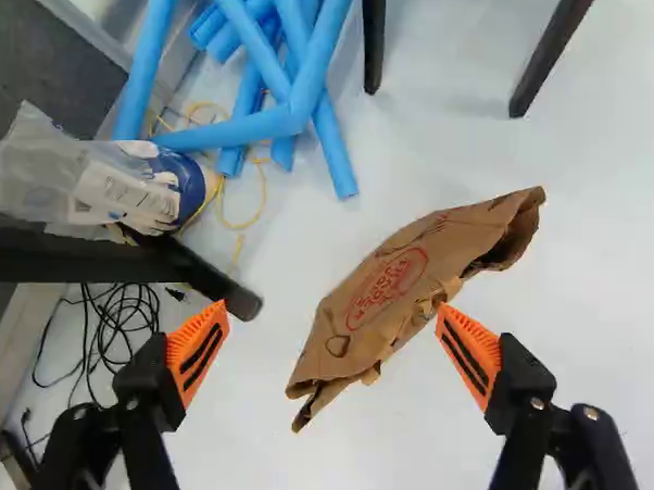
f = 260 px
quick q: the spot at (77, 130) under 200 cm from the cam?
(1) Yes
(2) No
1
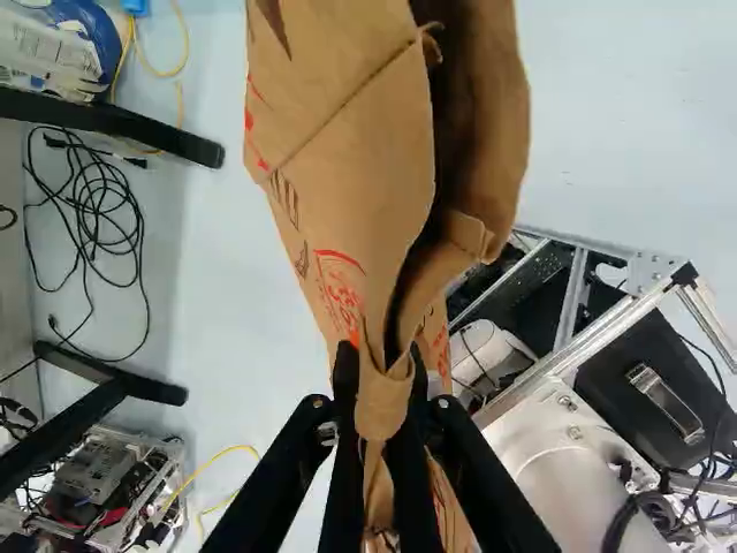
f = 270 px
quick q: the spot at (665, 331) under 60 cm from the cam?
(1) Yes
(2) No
1
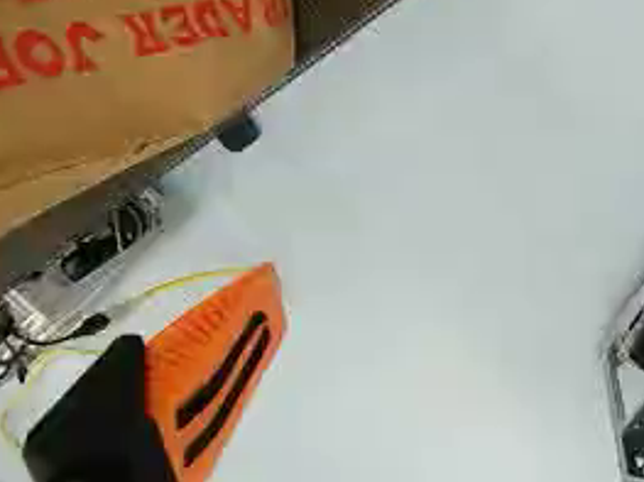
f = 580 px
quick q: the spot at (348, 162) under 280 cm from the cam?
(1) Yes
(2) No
1
